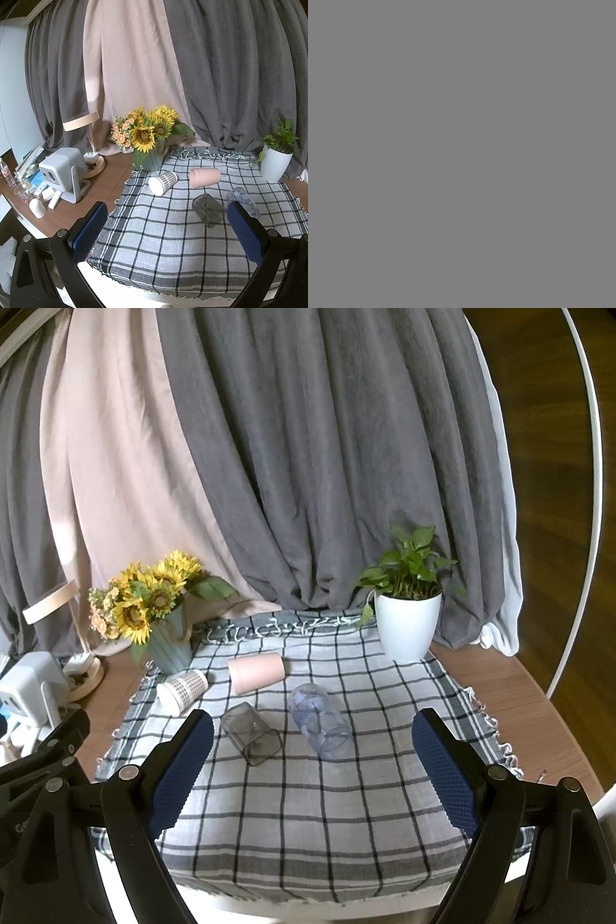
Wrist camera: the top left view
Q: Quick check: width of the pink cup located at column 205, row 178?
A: 0.070 meters.
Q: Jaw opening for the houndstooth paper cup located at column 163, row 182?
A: 0.063 meters.
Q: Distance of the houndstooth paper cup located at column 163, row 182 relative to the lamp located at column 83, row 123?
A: 0.394 meters.
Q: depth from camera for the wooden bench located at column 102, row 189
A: 0.558 meters.
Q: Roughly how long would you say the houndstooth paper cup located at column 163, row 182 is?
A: 0.109 meters.
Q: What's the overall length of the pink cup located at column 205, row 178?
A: 0.124 meters.
